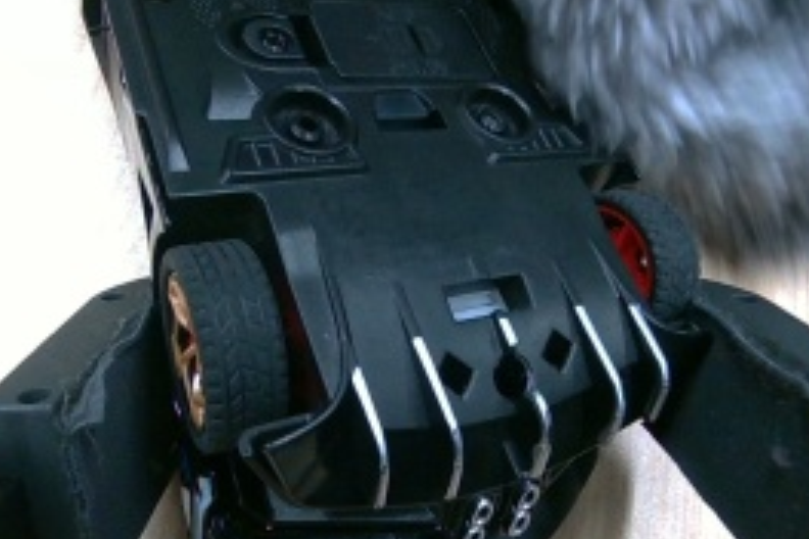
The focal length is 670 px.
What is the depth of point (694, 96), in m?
0.088
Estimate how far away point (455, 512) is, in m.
0.083
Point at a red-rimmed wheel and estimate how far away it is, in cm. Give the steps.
Pixel: (645, 225)
Opposite edges: (629, 190), (683, 307)
Size in the image = √((683 - 629)² + (307 - 190)²) = 129 px
Actual size ≈ 1.6 cm
Depth = focal length × actual size / size in the image = 670 × 1.6 / 129 = 8.3 cm
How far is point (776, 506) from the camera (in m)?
0.072
